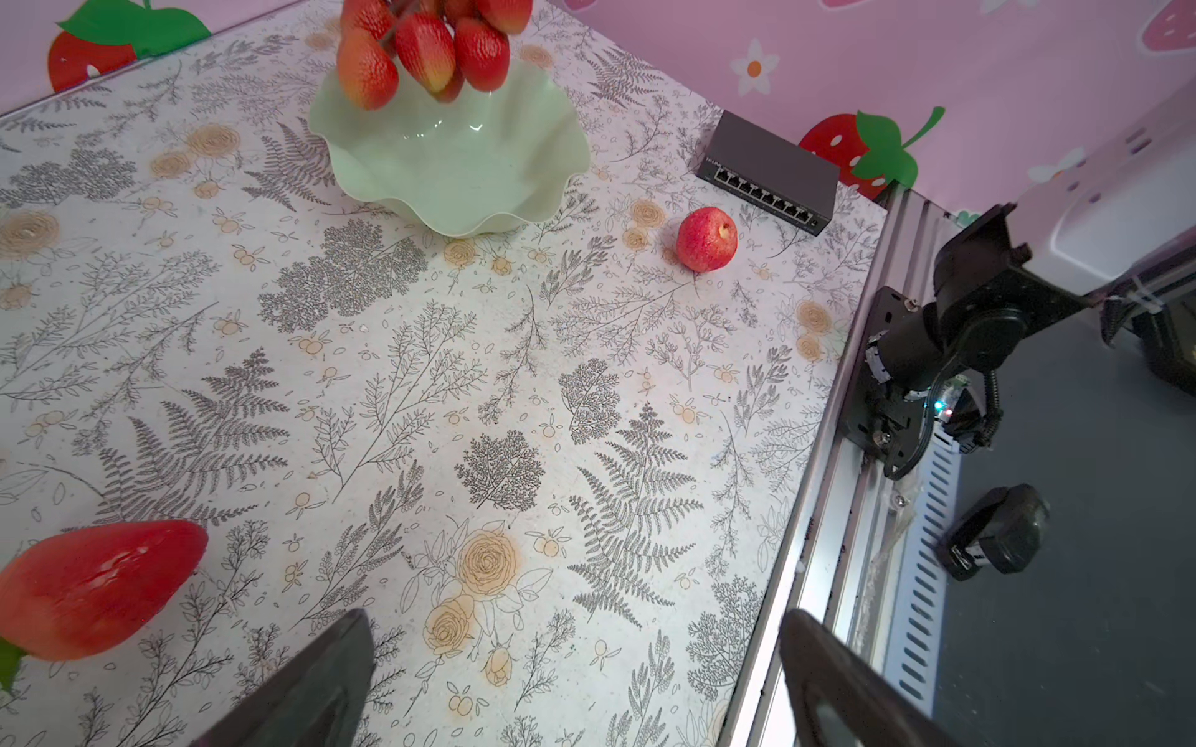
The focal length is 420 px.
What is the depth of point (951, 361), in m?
0.332
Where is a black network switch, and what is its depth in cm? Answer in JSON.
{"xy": [767, 172], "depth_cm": 48.1}
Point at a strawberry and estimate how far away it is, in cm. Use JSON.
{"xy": [97, 589], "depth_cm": 19.9}
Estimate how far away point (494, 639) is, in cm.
26.3
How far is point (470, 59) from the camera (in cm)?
25.7
